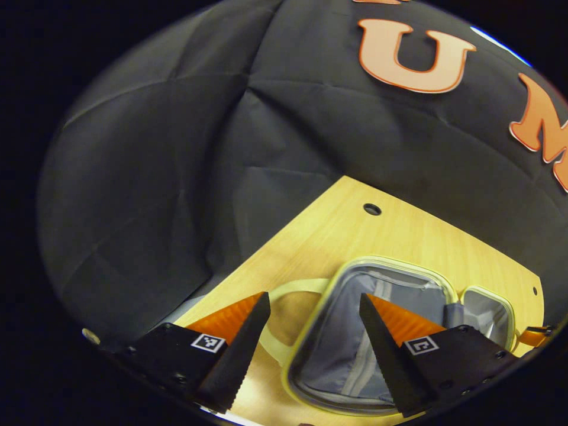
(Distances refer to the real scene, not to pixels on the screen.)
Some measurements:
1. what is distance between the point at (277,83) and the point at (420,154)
Somewhere around 0.53 meters.
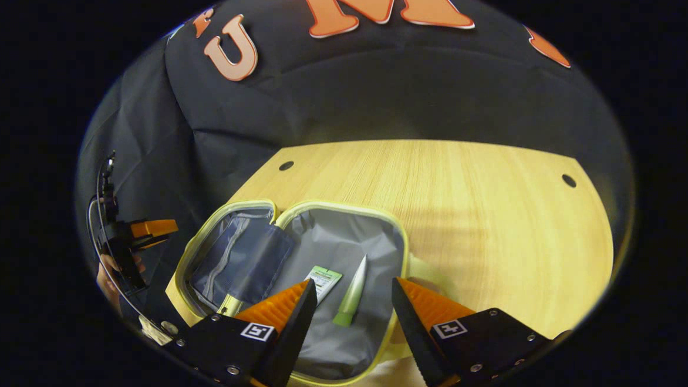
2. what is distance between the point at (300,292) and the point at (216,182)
Somewhere around 0.92 meters.
